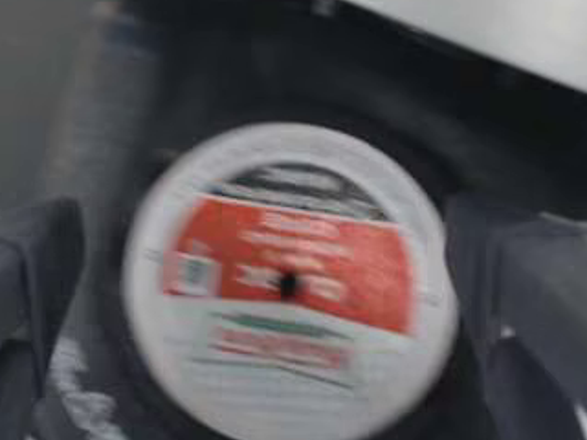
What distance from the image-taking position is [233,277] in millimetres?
187

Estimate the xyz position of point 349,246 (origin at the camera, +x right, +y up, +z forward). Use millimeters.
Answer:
(9, -4, 186)

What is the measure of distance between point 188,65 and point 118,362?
0.052 metres

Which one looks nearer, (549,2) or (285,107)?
(549,2)

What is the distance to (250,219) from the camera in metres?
0.186

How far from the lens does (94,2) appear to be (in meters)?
0.253

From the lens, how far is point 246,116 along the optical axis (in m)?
0.194

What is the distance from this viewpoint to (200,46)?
0.199 meters

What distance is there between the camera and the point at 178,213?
18.8 cm

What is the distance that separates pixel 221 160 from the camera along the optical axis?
0.615 feet

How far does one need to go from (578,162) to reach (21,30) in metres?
0.138

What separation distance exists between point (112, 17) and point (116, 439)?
0.240 ft

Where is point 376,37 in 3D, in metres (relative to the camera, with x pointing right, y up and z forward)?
(0.014, 0.031, 0.200)

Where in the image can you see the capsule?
[290,288]

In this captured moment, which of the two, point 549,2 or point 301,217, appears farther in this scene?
point 301,217

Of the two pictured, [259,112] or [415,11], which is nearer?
[415,11]

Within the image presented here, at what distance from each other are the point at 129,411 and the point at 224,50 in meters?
0.063

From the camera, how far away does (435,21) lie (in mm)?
141
